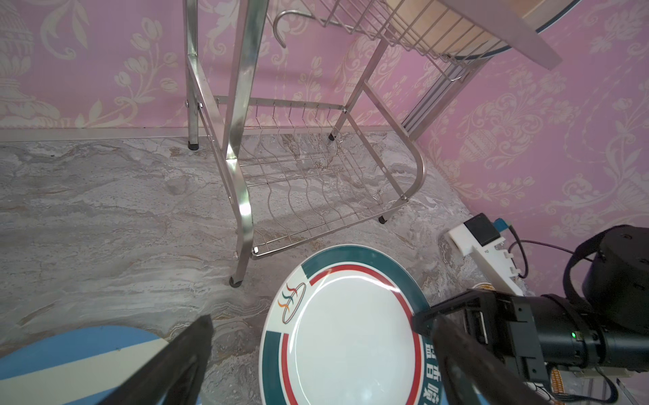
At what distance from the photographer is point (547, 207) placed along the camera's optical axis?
1.910 feet

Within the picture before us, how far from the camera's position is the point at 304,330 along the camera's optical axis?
23.4cm

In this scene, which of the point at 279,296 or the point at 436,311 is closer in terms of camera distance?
the point at 279,296

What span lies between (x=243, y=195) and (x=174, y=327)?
0.169m

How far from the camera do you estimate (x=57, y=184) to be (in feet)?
0.907

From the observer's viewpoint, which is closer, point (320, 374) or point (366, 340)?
point (320, 374)

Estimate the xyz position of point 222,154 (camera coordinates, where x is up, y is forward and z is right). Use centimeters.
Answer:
(3.9, 21.5, -9.4)

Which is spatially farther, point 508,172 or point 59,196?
point 508,172

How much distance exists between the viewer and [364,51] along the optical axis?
480 mm

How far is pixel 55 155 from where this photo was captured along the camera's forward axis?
0.959 ft

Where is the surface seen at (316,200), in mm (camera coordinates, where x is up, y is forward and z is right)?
(-4, 440, -10)

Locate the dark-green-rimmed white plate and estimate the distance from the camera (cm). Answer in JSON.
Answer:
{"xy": [350, 332], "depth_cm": 25.5}

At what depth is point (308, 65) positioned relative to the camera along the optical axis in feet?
1.455

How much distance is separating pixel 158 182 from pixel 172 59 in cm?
16.8

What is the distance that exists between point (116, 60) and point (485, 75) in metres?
0.817

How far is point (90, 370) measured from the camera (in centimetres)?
20.7

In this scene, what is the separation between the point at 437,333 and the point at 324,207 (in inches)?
13.83

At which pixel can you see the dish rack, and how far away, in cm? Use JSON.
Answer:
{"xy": [239, 139], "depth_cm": 20.3}

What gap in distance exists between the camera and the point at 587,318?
0.691ft
